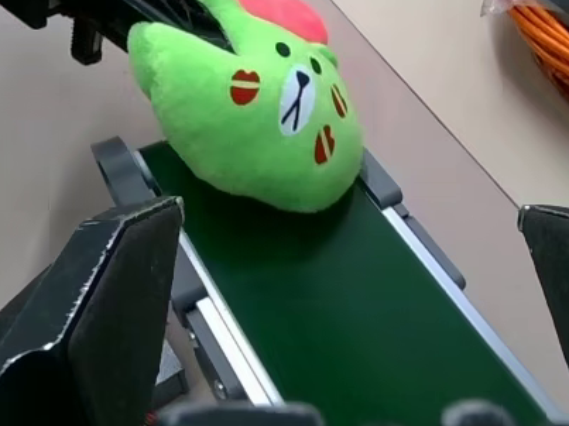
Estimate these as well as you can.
1. The surface at (x=476, y=107) or the surface at (x=79, y=289): which one is farther away from the camera?
surface at (x=476, y=107)
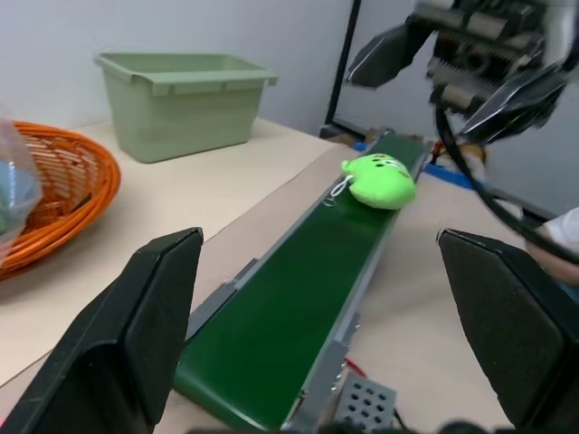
2. The surface at (x=242, y=300) or the surface at (x=556, y=381): which one is farther away from the camera?
surface at (x=242, y=300)
